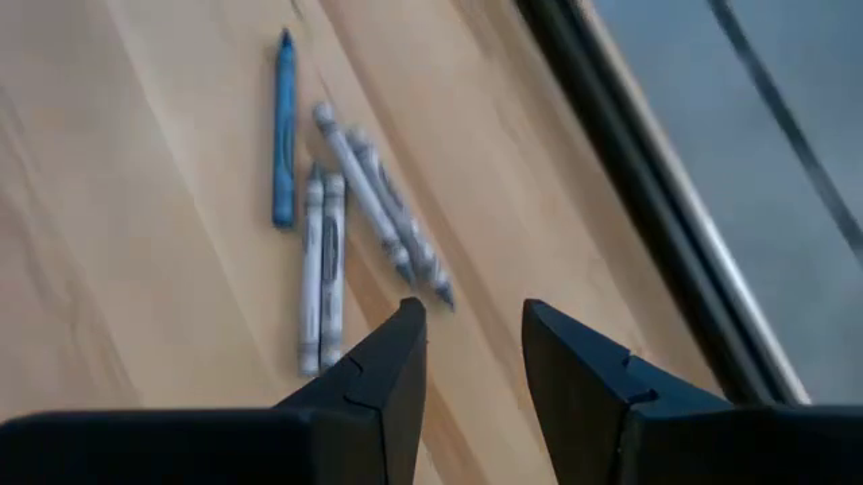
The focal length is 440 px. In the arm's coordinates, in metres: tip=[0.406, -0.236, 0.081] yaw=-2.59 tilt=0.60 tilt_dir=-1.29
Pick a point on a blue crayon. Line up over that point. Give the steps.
Blue crayon: pixel (283, 128)
Where the gripper would land: (427, 327)
Offset right in the image ≈ -0.066 m
Offset up in the image ≈ 0.085 m
Image right, in the arm's axes = (cos(yaw), sin(yaw)) = (cos(-2.59), sin(-2.59)) = (-0.852, -0.524)
Image up, in the arm's axes = (-sin(yaw), cos(yaw)) = (0.524, -0.852)
Move = offset right * image right + offset up * image up = -0.066 * (-0.852, -0.524) + 0.085 * (0.524, -0.852) = (0.101, -0.038) m
Goal = tip + move = (0.406, -0.236) + (0.101, -0.038) = (0.507, -0.274) m
Length of the move = sqrt(0.101^2 + (-0.038)^2) = 0.108 m
Lined up before moving (within 0.02 m)? 0.108 >= 0.02, so no
